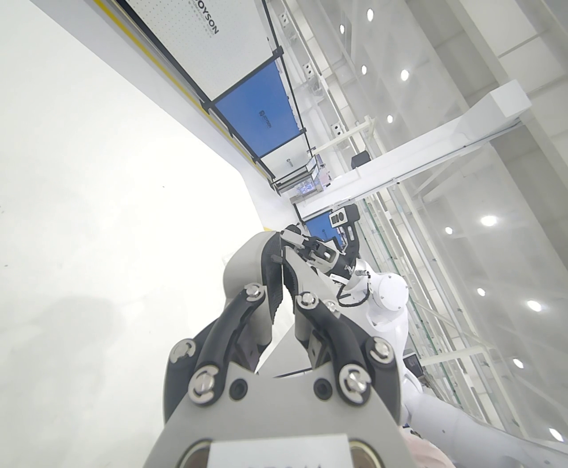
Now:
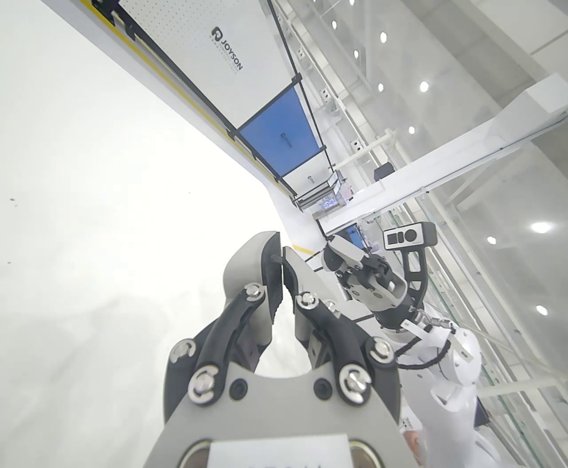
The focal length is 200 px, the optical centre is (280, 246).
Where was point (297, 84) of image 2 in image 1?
[278, 58]
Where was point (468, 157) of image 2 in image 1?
[436, 151]
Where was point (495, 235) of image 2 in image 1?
[452, 226]
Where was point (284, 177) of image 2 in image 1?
[262, 158]
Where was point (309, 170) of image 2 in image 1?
[288, 153]
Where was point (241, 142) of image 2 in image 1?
[216, 116]
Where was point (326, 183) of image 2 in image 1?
[305, 168]
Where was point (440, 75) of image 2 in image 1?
[420, 65]
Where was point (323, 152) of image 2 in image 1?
[302, 135]
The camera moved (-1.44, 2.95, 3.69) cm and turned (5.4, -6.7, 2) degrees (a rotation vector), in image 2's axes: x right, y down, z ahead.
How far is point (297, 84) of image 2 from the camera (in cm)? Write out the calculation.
Same point in image 1: (278, 58)
Lens distortion: small
Without the rotation = (278, 58) rotated by (-5.4, 6.7, -2) degrees = (295, 90)
Shift in y = 90 - 84 = 6 px, too small to triangulate
Depth by eye ≈ 205.5 cm
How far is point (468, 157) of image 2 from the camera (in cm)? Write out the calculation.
Same point in image 1: (436, 151)
Lens distortion: small
Without the rotation = (436, 151) rotated by (-5.4, 6.7, -2) degrees = (466, 159)
Shift in x = 466 - 468 = -2 px, too small to triangulate
Depth by eye ≈ 269.6 cm
